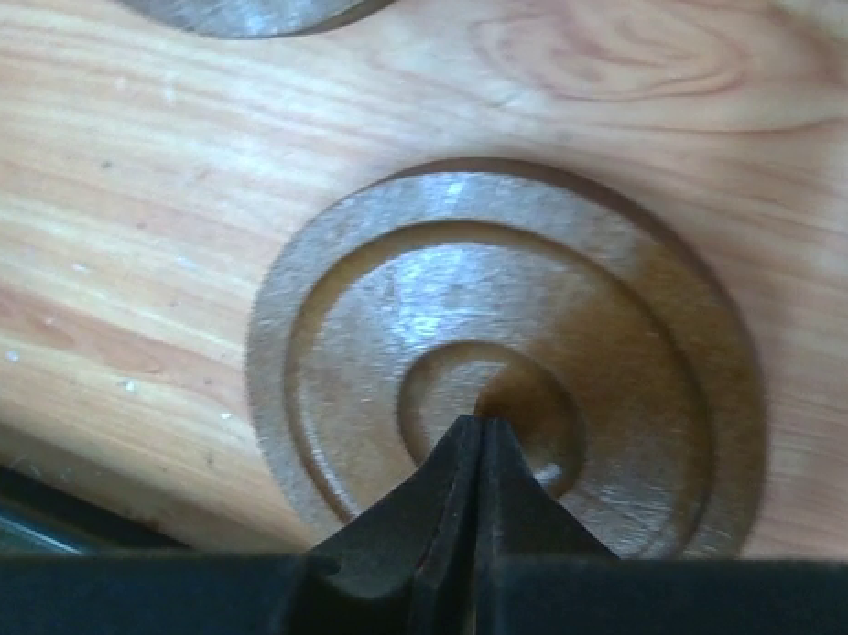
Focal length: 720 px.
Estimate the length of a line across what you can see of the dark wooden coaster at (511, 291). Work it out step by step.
Physical span ≈ 10.3 cm
Edge pixels: (250, 335), (758, 372)
Apparent span = √((758 - 250)² + (372 - 335)²) = 509 px
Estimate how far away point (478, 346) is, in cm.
13.8
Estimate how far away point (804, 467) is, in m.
0.138
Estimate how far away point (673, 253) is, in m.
0.121
